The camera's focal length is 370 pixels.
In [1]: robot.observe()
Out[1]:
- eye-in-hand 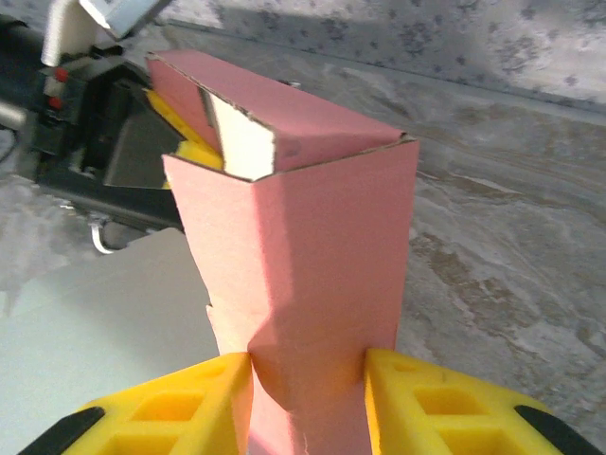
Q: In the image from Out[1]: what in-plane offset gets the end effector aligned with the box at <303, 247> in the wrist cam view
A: Pointing the fingers straight at the box at <303, 247> calls for a shift of 0.1 centimeters left and 4.0 centimeters up.
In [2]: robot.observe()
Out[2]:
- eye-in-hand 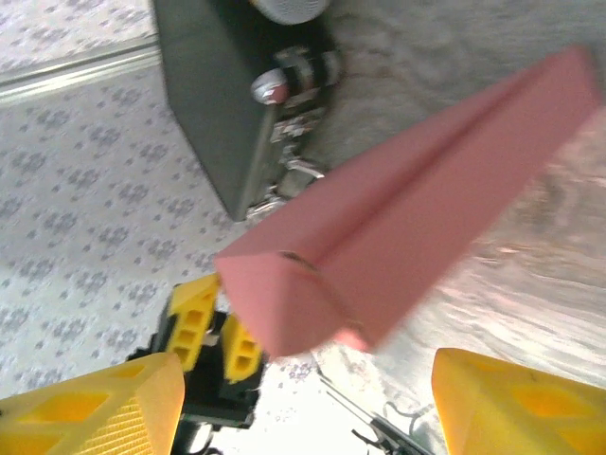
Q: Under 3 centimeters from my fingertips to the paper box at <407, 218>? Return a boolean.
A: false
